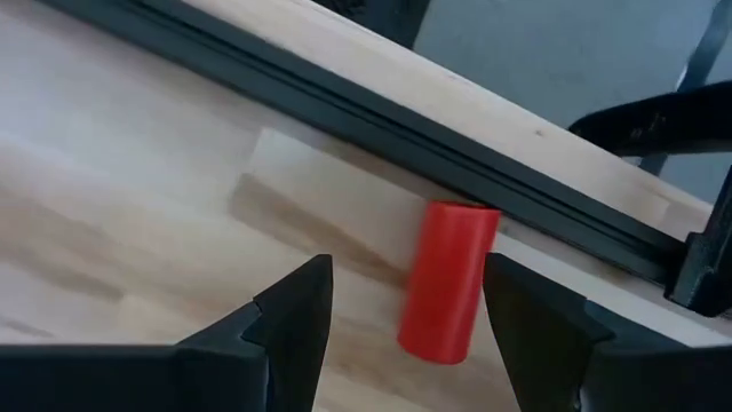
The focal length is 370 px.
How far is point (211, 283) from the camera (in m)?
0.160
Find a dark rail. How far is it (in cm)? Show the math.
Pixel: (378, 120)
Opposite edges: (357, 144), (380, 95)
Apparent span = √((380 - 357)² + (144 - 95)²) = 54 px
Physical span ≈ 2.1 cm
Distance = focal length × physical span / apparent span = 370 × 2.1 / 54 = 14.4 cm
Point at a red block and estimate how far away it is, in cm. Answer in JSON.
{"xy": [447, 282], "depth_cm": 14.0}
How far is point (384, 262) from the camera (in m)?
0.165
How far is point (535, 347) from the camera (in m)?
0.075
